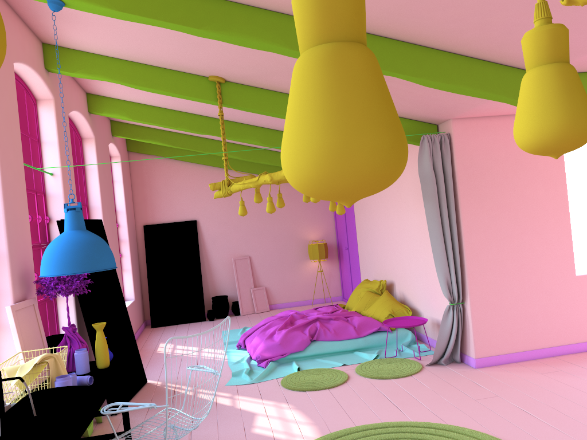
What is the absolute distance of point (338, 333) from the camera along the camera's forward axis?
23.8ft

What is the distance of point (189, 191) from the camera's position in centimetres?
1136

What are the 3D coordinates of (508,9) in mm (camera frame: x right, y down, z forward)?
(1414, -1423, 3340)

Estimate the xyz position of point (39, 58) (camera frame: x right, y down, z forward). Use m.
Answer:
(-2.69, -1.77, 5.39)

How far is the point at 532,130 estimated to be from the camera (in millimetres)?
670

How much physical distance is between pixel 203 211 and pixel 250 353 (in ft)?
15.6

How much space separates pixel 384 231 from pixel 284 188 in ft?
12.2

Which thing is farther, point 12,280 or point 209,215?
point 209,215

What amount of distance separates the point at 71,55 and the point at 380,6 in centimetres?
366

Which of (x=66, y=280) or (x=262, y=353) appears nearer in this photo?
(x=66, y=280)

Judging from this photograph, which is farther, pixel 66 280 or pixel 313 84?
pixel 66 280

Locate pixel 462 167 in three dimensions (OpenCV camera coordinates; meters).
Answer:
(1.98, -0.68, 5.95)

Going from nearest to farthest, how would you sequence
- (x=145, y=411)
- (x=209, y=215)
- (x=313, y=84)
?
(x=313, y=84) → (x=145, y=411) → (x=209, y=215)

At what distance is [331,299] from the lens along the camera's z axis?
1130 cm

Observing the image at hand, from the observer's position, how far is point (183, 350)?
8.35 metres

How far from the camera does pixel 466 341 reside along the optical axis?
6110 mm

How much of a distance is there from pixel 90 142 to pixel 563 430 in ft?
23.3

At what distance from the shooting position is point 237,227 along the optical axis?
11517 mm

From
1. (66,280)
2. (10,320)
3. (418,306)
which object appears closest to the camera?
(10,320)

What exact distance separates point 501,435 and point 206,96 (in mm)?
4495

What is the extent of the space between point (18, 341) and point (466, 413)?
3.88 m

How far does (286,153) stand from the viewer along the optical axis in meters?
0.39

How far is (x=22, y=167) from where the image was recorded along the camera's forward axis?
14.9ft
